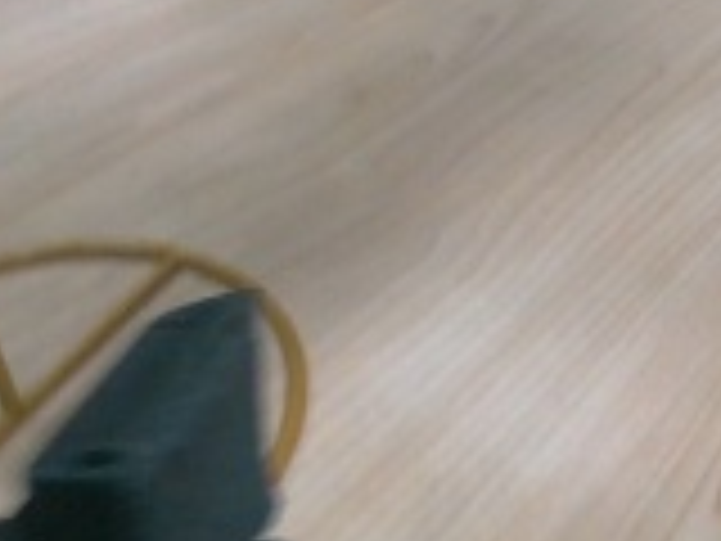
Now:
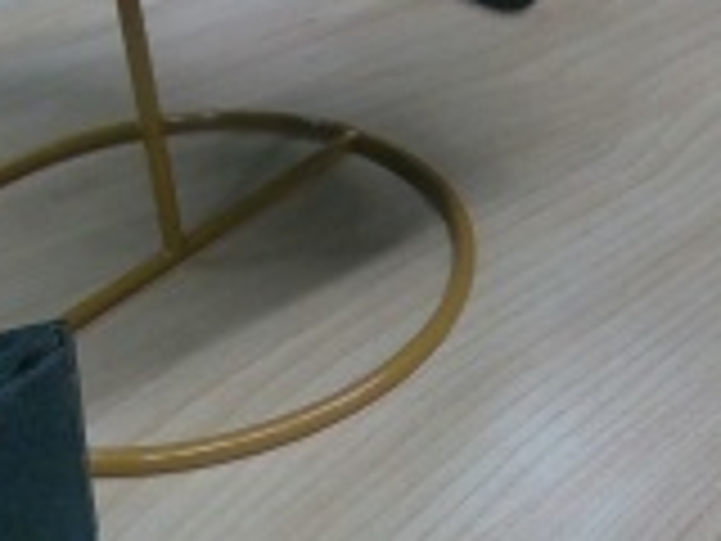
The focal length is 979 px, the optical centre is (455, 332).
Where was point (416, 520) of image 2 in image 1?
out of view
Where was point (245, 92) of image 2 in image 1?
[71, 218]
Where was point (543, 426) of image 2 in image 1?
out of view
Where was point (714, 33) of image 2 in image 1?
[526, 99]
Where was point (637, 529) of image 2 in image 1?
out of view
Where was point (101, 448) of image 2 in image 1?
out of view
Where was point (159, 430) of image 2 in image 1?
out of view
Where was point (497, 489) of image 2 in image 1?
out of view
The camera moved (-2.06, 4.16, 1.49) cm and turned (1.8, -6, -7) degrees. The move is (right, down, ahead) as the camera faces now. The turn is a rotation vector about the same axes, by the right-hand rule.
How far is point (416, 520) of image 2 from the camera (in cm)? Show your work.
Same point in image 1: out of view, so can't triangulate
Depth by eye ≈ 19.7 cm
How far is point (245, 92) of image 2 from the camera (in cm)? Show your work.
Same point in image 1: (71, 218)
Lens distortion: small
Without the rotation = (71, 218) rotated by (-1.8, 6, 7) degrees = (200, 214)
Parallax in y = 214 - 92 = 122 px
Pixels from centre = 214 - 332 = -118 px
Depth = (focal length * move down - pixels from centre * move ahead) / parallax = (979 * 4.16 - (-118) * 1.49) / 122 = (4072.64 - (-175.82)) / 122 = 4248.46 / 122 = 34.8 cm
